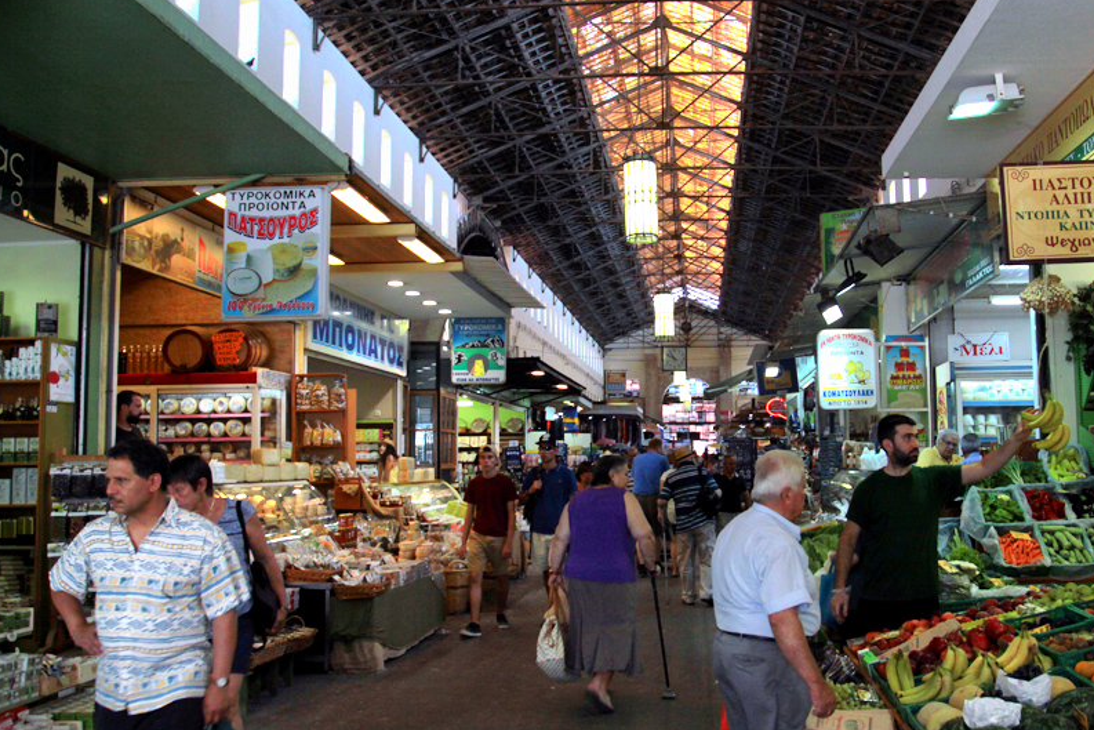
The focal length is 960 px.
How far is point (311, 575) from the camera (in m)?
7.188
